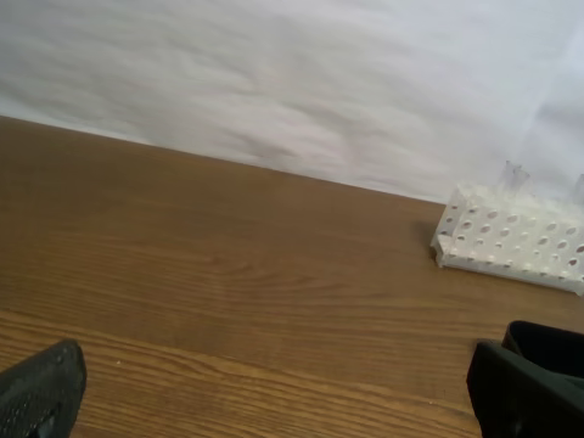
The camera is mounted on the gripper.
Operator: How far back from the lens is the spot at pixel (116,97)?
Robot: Around 60.4 cm
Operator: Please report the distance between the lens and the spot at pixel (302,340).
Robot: Around 34.1 cm
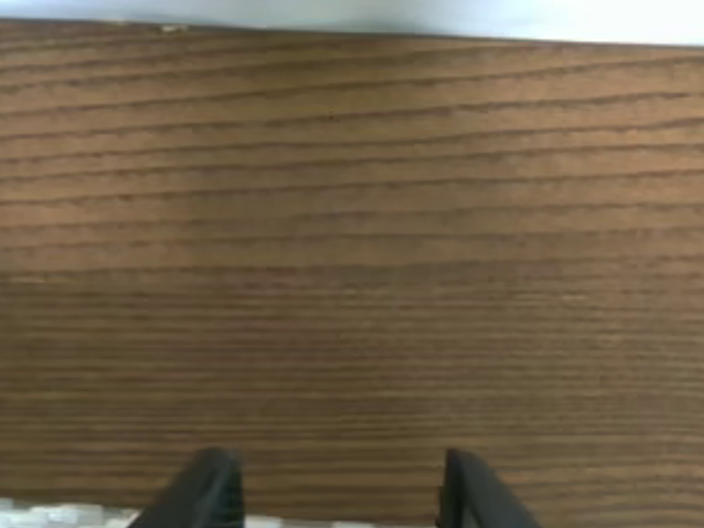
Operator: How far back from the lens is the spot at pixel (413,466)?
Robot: Around 21.2 cm
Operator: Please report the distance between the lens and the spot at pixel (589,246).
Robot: Around 23.3 cm
